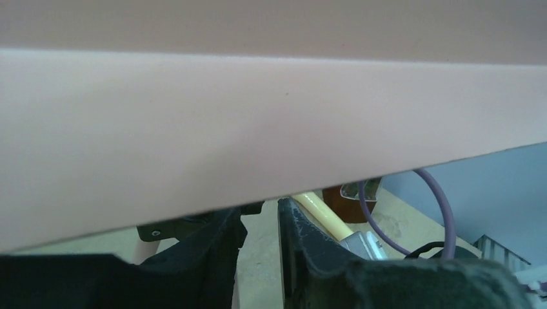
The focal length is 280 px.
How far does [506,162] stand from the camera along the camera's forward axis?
541mm

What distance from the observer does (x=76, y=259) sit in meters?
0.034

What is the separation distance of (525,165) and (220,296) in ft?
2.167

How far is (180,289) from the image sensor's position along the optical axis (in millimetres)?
48

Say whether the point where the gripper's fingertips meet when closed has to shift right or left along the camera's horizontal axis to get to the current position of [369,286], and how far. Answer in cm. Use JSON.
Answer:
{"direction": "right", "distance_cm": 1.9}

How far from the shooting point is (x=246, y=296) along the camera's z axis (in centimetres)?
42.4

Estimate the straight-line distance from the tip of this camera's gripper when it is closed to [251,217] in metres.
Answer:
0.395

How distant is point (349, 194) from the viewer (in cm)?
54.0

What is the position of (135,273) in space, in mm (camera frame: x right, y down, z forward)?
(-20, 16, 38)

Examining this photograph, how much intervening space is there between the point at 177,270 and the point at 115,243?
1.486ft

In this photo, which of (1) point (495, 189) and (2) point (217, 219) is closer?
(2) point (217, 219)

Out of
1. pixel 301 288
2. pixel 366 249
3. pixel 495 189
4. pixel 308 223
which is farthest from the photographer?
pixel 495 189

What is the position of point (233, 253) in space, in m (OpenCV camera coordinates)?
(-0.018, 0.040, 0.115)

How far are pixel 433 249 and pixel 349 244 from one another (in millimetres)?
465

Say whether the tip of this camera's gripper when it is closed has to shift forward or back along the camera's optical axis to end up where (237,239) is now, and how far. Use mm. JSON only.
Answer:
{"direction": "back", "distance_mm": 21}

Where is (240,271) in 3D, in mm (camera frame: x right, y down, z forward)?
(-60, 187, 450)

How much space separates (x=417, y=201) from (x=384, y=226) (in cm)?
14.0

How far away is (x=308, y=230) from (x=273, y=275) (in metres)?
0.390

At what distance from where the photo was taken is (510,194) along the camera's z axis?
56.2cm

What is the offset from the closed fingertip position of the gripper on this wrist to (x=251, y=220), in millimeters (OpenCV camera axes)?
(-42, 95, 377)

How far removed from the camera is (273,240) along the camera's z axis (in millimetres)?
506

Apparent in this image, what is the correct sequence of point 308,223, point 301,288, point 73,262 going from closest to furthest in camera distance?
point 73,262 → point 301,288 → point 308,223

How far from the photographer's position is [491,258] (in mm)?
590

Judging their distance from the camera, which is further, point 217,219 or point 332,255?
point 217,219

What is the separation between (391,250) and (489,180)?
0.255 m

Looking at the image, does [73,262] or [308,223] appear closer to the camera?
[73,262]

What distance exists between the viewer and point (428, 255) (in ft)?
1.856
